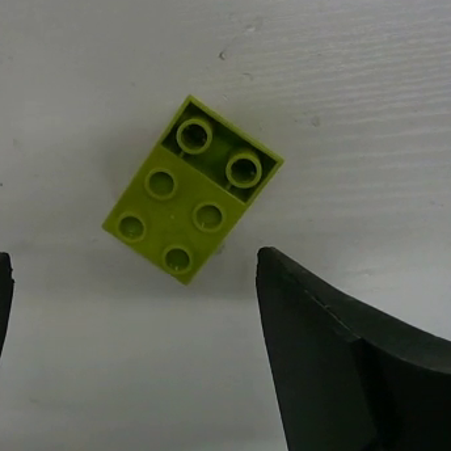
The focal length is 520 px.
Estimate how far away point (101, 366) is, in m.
0.192
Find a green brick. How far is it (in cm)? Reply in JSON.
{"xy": [206, 171], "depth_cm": 14.6}
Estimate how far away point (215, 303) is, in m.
0.175
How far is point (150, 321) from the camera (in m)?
0.183
